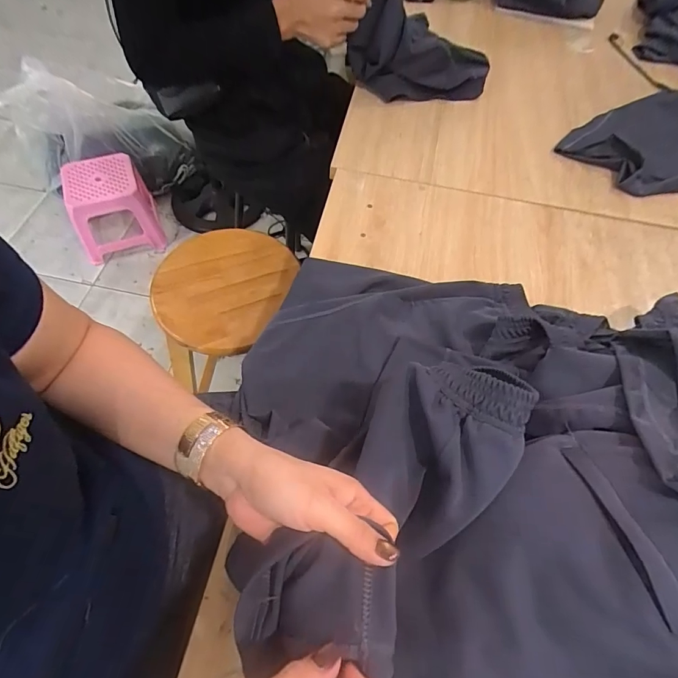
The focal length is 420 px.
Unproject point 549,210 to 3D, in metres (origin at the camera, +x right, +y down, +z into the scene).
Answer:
(0.350, -0.215, 0.702)

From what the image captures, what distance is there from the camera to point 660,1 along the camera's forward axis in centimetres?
95.1

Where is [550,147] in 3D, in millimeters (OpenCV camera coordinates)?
(389, -353, 774)

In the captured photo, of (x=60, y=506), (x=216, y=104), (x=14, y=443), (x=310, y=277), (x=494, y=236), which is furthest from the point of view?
(x=216, y=104)

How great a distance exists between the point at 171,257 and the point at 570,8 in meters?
1.095

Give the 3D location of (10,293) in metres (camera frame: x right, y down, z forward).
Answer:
(-0.222, -0.031, 0.281)

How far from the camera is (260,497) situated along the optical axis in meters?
0.274

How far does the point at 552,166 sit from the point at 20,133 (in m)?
1.636

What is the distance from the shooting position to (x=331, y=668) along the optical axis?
0.236 m

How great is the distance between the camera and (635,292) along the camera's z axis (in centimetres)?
63.0

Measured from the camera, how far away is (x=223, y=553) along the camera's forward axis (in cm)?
42.3

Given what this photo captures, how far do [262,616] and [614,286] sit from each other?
2.106 feet

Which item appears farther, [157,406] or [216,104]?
[216,104]

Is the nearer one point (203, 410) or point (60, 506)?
point (60, 506)

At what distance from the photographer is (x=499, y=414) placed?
340 mm

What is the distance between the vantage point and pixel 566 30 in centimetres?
96.5

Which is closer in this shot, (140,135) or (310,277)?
(310,277)

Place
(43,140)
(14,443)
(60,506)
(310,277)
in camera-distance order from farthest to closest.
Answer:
1. (43,140)
2. (310,277)
3. (60,506)
4. (14,443)

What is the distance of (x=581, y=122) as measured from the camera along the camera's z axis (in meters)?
0.813

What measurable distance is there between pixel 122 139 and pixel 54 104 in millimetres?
209

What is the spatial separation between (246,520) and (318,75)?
0.901 meters

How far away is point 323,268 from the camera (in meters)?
0.600

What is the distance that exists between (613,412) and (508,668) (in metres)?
0.219
